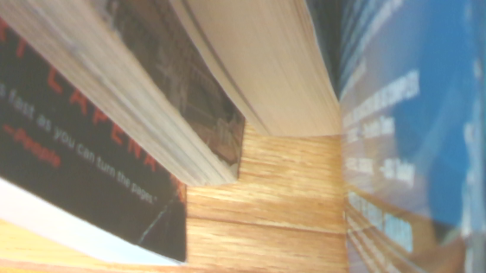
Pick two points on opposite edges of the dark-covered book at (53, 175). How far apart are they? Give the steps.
Actual size ≈ 3.0 cm
Opposite edges: (11, 222), (107, 117)
Apparent size = √((107 − 11)² + (222 − 117)²) = 142 px
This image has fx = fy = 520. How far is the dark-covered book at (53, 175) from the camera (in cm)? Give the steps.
Depth = focal length × actual size ÷ apparent size = 520 × 3.0 ÷ 142 = 11.0 cm
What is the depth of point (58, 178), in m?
0.102
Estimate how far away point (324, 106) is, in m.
0.152
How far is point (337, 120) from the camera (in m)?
0.161
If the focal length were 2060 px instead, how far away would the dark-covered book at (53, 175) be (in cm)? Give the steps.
Depth = focal length × actual size ÷ apparent size = 2060 × 3.0 ÷ 142 = 43.5 cm
